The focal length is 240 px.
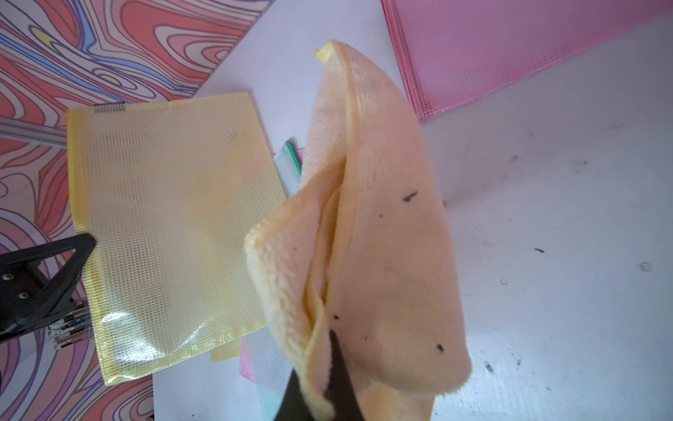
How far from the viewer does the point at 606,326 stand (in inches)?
6.67

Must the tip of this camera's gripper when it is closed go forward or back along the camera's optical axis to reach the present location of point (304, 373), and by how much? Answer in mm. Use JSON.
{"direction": "back", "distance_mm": 27}

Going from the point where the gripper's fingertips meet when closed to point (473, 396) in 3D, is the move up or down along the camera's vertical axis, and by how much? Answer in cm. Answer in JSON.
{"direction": "down", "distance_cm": 10.6}

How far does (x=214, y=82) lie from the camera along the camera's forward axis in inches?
20.02

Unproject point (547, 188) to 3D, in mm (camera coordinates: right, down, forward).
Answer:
(179, -16, 192)

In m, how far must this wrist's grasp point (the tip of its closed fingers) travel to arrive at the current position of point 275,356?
0.310

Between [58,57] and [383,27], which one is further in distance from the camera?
[58,57]

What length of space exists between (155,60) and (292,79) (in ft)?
1.112

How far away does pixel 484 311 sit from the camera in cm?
21.1

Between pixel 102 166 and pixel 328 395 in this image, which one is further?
pixel 102 166

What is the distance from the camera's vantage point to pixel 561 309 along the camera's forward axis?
18.3 centimetres

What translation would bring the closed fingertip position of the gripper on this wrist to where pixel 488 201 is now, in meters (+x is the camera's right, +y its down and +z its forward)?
(0.145, -0.057, 0.119)

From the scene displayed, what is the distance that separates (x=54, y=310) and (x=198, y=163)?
209mm

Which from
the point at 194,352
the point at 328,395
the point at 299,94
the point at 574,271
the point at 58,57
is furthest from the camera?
the point at 58,57

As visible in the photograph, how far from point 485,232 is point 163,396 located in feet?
2.485

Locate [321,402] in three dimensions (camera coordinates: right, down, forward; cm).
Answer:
(-0.2, 4.5, 5.8)

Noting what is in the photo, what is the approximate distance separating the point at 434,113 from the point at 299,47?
24.3 cm

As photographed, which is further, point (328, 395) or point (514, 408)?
point (514, 408)

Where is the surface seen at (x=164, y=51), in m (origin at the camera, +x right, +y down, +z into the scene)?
(-0.331, -0.299, 0.475)

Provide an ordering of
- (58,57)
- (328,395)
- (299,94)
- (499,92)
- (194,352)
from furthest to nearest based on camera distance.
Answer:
1. (58,57)
2. (299,94)
3. (194,352)
4. (499,92)
5. (328,395)

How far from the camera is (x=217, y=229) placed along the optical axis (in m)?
0.317

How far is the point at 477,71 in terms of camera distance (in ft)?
0.737

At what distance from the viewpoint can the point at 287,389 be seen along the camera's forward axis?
6.4 cm

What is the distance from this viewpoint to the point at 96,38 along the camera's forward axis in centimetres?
43.1

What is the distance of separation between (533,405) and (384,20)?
1.269 ft

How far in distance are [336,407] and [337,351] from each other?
0.021m

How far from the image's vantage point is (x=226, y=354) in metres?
0.426
